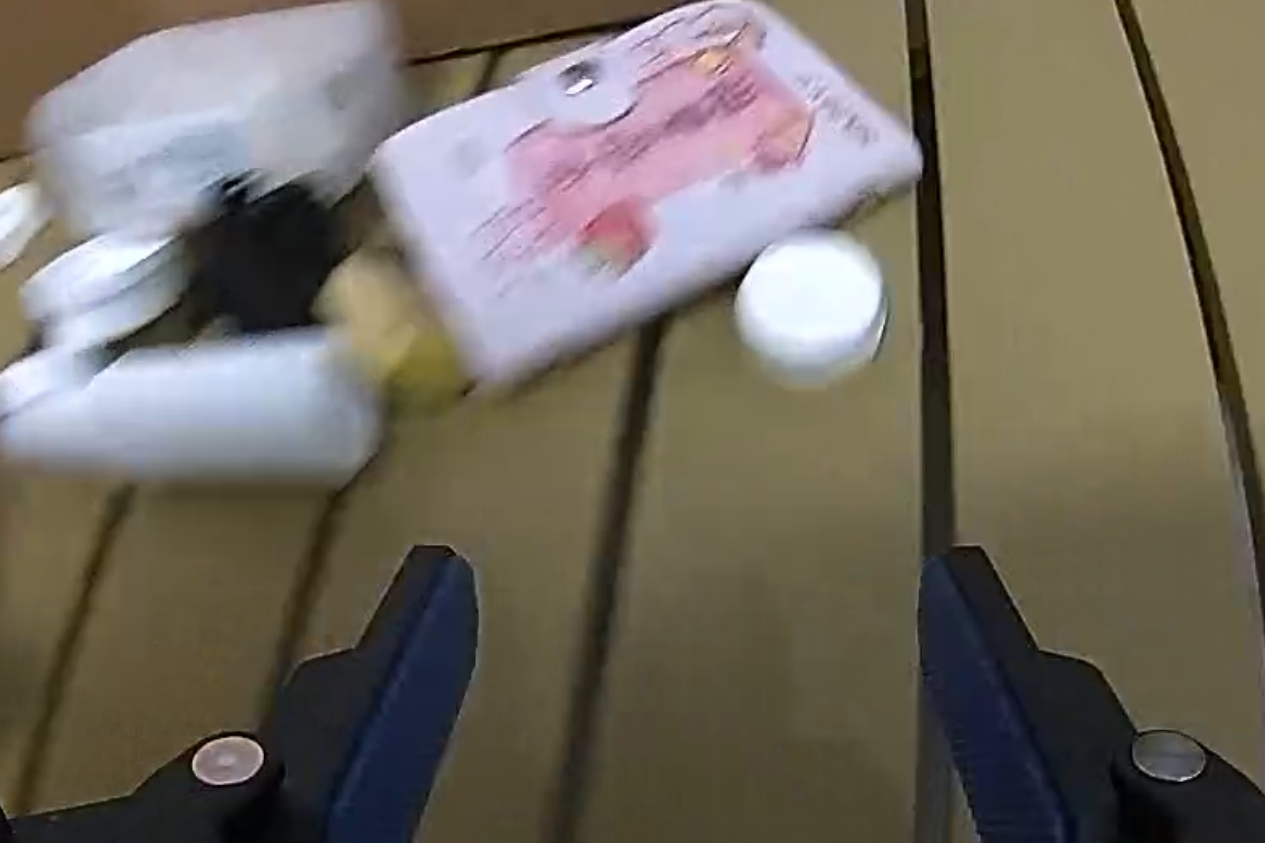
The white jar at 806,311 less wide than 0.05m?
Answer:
yes
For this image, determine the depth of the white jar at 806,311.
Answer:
It's roughly 19.0cm from the lens.
